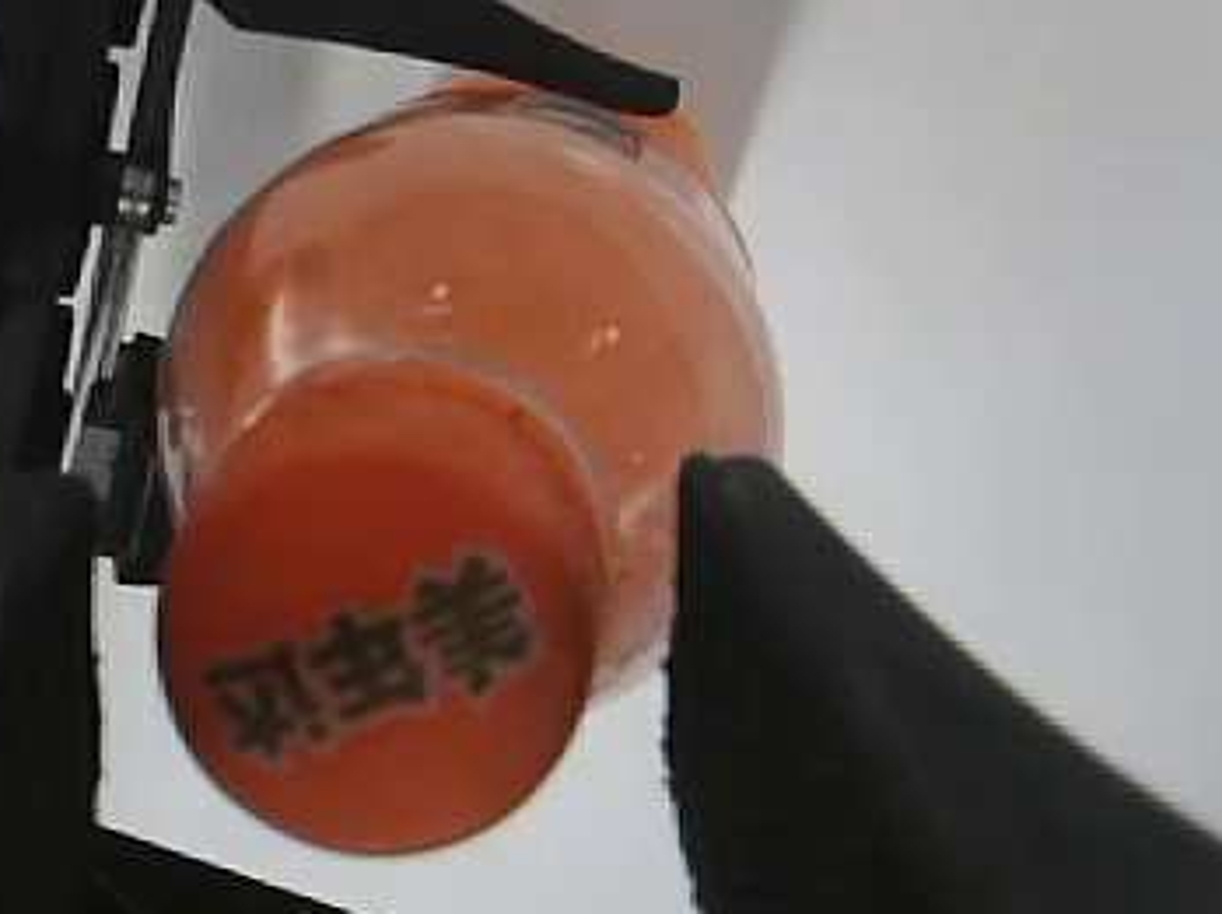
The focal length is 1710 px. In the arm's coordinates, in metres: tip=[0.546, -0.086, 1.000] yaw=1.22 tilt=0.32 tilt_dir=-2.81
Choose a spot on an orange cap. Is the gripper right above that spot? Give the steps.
Orange cap: pixel (383, 565)
Where the gripper would land: (386, 600)
Gap right in the picture ≈ 0.002 m
Gap up in the picture ≈ 0.006 m
Picture right, in the arm's axes = (cos(yaw), sin(yaw)) = (cos(1.22), sin(1.22)) = (0.344, 0.939)
Picture up, in the arm's axes = (-sin(yaw), cos(yaw)) = (-0.939, 0.344)
Move = gap right * picture right + gap up * picture up = 0.002 * (0.344, 0.939) + 0.006 * (-0.939, 0.344) = (-0.005, 0.004) m
Target = tip + move = (0.546, -0.086) + (-0.005, 0.004) = (0.541, -0.082) m
Distance to move = sqrt((-0.005)^2 + 0.004^2) = 0.006 m
Lined up (within 0.02 m)? 0.006 < 0.02, so yes
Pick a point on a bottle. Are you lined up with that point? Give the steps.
Bottle: pixel (344, 478)
Where the gripper would land: (386, 600)
Gap right in the picture ≈ -0.001 m
Gap up in the picture ≈ 0.011 m
Picture right, in the arm's axes = (cos(yaw), sin(yaw)) = (cos(1.22), sin(1.22)) = (0.344, 0.939)
Picture up, in the arm's axes = (-sin(yaw), cos(yaw)) = (-0.939, 0.344)
Move = gap right * picture right + gap up * picture up = -0.001 * (0.344, 0.939) + 0.011 * (-0.939, 0.344) = (-0.011, 0.003) m
Target = tip + move = (0.546, -0.086) + (-0.011, 0.003) = (0.535, -0.083) m
Distance to move = sqrt((-0.011)^2 + 0.003^2) = 0.011 m
Lined up (within 0.02 m)? 0.011 < 0.02, so yes
